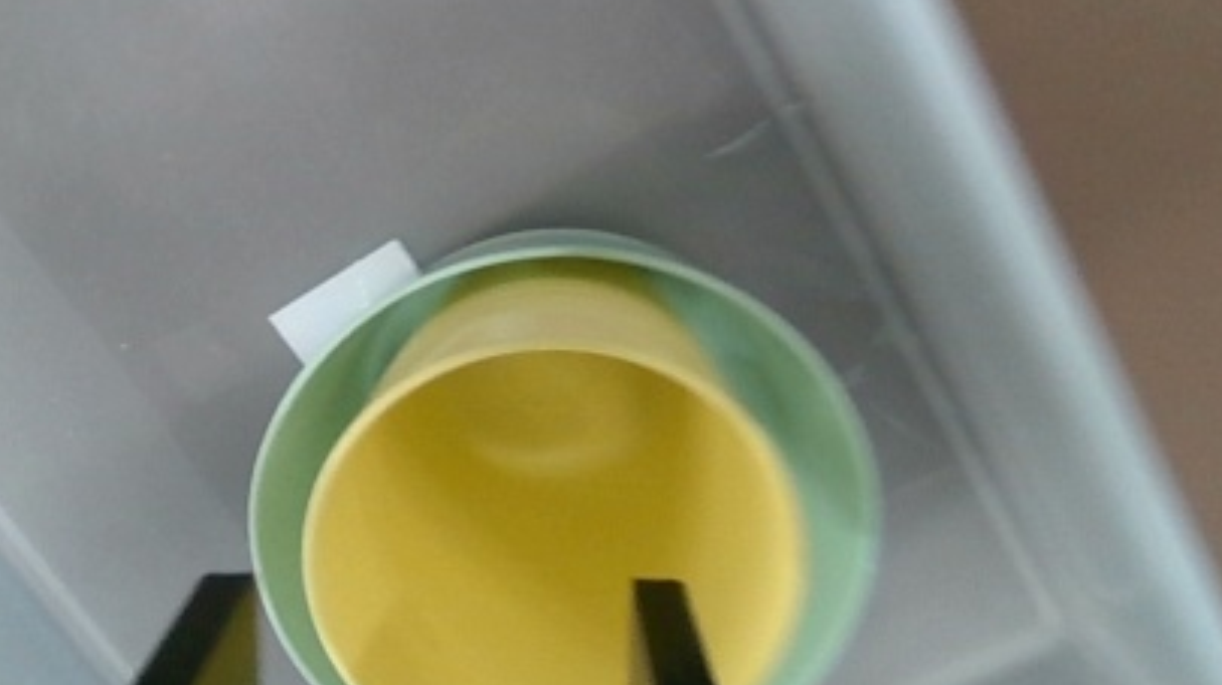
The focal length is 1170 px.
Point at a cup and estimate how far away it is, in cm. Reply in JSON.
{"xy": [538, 487], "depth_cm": 25.7}
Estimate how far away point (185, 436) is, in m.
0.274
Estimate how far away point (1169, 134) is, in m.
0.240
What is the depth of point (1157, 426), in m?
0.262
